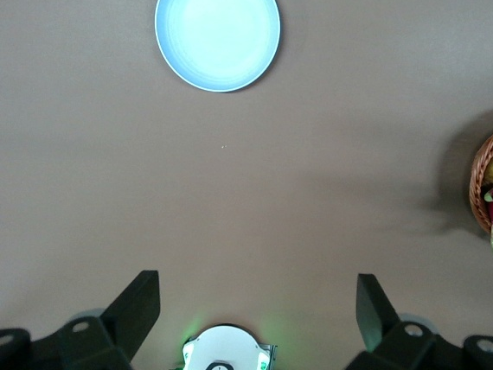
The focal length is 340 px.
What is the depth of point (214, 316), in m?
0.705
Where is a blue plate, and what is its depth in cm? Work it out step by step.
Position in the image: (217, 24)
Opposite edges: (155, 24), (280, 24)
Size in the image = 280 - 155 = 125 px
True size ≈ 19.7 cm
Distance from the camera = focal length · true size / size in the image = 340 · 19.7 / 125 = 53.6 cm
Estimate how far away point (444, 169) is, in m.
0.606
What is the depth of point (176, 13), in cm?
52.8
